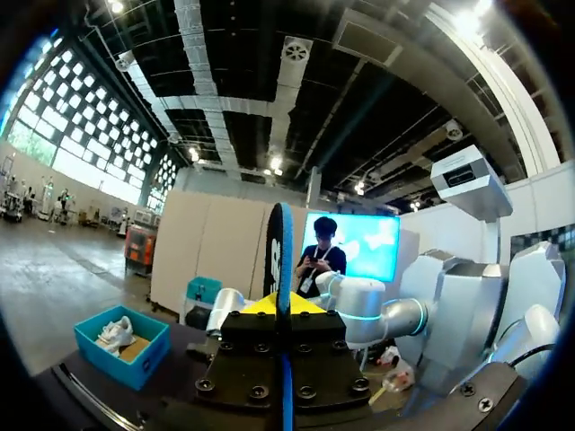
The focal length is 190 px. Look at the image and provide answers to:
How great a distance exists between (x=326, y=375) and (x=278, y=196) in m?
7.98

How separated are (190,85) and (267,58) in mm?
2259

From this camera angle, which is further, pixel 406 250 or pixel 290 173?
pixel 290 173

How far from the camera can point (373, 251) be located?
1721 mm

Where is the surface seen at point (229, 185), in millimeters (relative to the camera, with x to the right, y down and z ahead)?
(-2478, -1516, 8002)

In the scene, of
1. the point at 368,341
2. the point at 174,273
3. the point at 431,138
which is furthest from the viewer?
the point at 431,138

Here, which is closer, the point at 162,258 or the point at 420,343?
the point at 420,343

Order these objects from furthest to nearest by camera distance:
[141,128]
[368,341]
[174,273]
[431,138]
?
[141,128], [431,138], [174,273], [368,341]

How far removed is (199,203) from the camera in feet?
7.88

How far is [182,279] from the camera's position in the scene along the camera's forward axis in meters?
2.25

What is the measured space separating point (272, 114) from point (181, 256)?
165.06 inches

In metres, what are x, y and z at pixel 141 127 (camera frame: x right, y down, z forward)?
(-6.004, -3.864, 5.477)

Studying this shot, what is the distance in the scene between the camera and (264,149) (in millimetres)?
6727

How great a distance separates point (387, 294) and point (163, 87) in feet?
22.86

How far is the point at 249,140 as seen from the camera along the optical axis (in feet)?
20.67

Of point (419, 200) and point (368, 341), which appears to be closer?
point (368, 341)

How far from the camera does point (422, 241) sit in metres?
2.38

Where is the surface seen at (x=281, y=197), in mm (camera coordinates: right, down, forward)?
(-183, -960, 7953)

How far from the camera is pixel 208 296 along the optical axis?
62.34 inches

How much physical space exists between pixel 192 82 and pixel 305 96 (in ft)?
9.99

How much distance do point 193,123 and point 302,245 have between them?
6.35m

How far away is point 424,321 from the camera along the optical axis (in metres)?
0.40

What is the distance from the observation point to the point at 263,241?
2267mm
